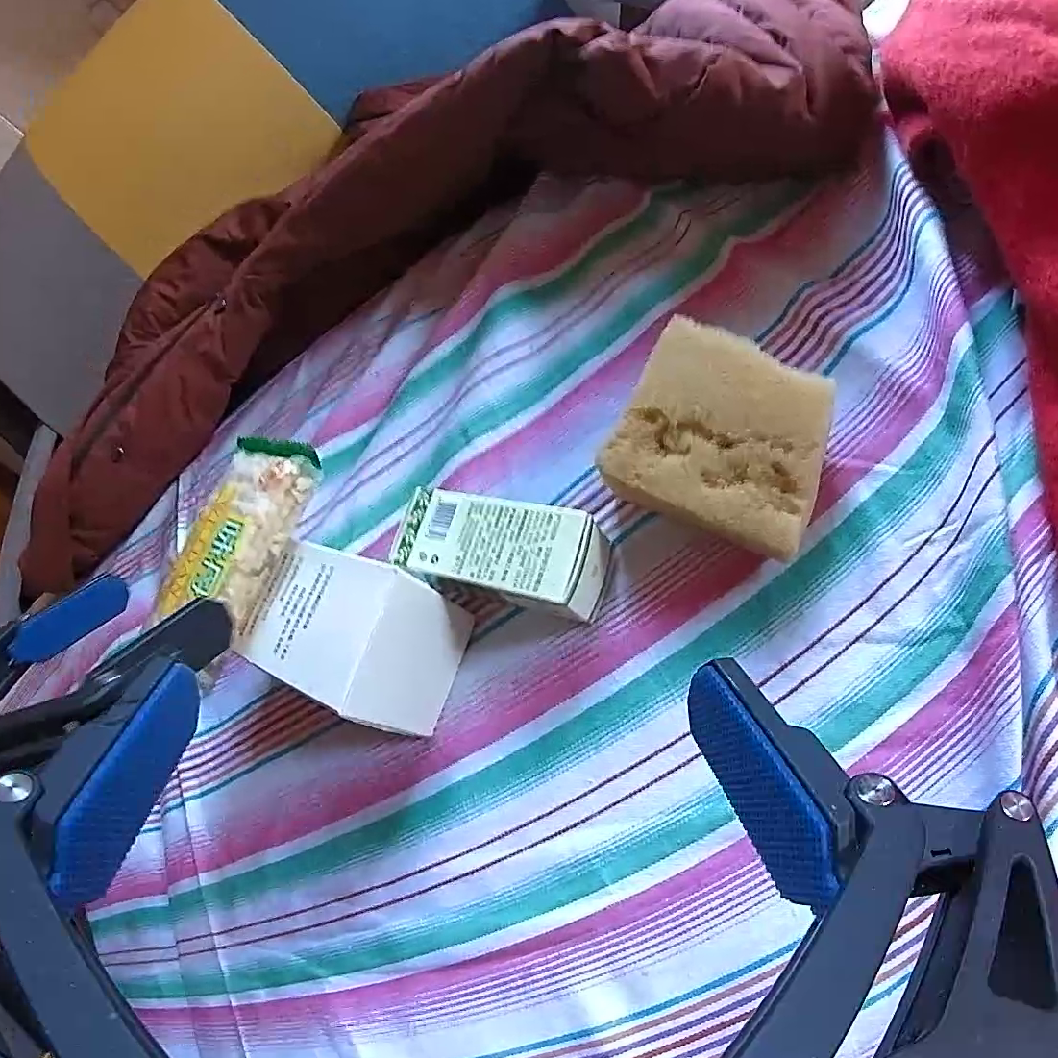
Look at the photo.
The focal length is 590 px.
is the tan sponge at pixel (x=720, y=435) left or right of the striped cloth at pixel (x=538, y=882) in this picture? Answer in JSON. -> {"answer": "right"}
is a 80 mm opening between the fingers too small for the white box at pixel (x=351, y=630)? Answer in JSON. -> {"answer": false}
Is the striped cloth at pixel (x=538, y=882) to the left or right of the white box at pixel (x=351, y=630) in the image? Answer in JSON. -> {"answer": "right"}
